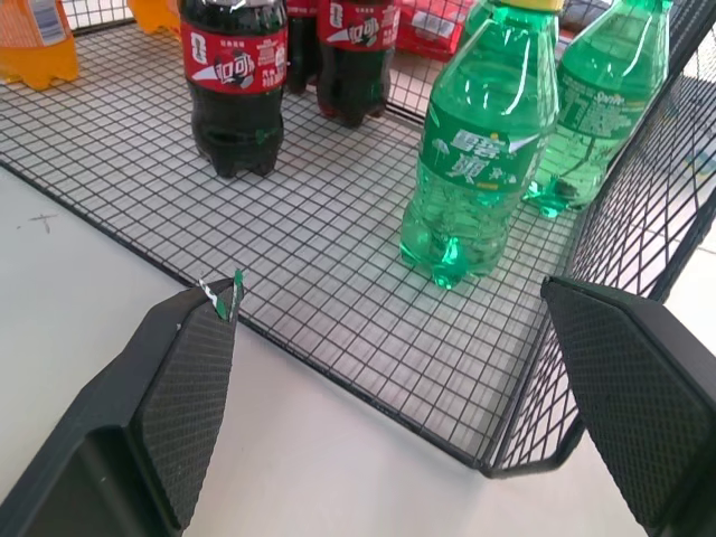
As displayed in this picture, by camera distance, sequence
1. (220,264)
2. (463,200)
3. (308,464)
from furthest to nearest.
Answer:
(220,264), (463,200), (308,464)

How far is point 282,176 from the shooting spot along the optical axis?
0.329 m

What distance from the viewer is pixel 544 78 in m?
0.193

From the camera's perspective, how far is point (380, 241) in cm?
29.5

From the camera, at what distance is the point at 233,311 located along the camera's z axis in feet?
0.314

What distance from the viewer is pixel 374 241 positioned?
29.4 centimetres

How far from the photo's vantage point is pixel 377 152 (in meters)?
0.371

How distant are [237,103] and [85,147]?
0.455 feet

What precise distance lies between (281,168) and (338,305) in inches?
5.41

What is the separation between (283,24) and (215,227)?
0.425 ft

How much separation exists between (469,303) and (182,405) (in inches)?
8.70

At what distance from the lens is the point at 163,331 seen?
0.070 m

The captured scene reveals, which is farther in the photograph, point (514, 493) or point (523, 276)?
point (523, 276)

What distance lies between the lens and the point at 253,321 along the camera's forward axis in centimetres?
23.2

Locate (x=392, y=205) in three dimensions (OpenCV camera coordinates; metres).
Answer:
(0.028, -0.046, 0.326)

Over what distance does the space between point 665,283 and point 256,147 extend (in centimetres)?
24.4

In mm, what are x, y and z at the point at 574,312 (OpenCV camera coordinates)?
(45, 9, 89)

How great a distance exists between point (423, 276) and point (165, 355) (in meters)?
0.225

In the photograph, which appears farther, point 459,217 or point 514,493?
point 459,217

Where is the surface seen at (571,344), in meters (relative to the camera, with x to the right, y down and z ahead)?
(0.045, 0.016, 0.091)

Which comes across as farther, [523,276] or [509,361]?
[523,276]

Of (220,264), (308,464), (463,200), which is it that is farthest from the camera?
(220,264)

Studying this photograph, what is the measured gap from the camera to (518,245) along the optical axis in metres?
0.315
